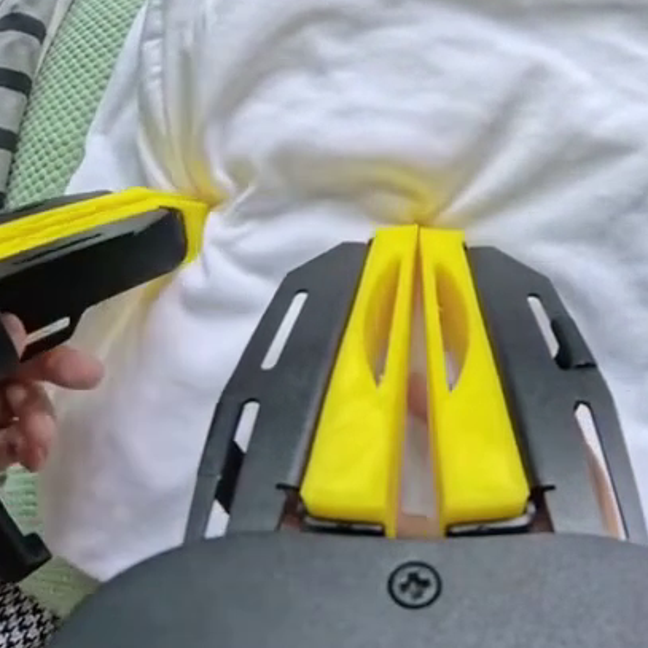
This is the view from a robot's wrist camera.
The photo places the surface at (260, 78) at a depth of 7.0 inches.
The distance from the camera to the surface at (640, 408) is 5.5 inches.
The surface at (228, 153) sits 7.2 inches from the camera.
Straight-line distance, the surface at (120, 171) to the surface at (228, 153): 2.9 inches.
